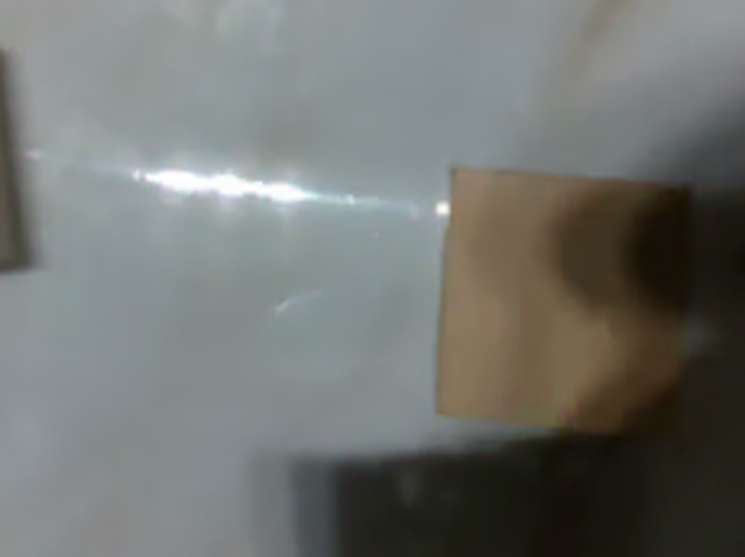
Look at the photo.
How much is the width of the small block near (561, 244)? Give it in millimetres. To grasp the small block near (561, 244), the gripper must open about 47 mm.
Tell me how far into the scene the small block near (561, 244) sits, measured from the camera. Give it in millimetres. The estimated depth of the small block near (561, 244) from the camera is 291 mm.
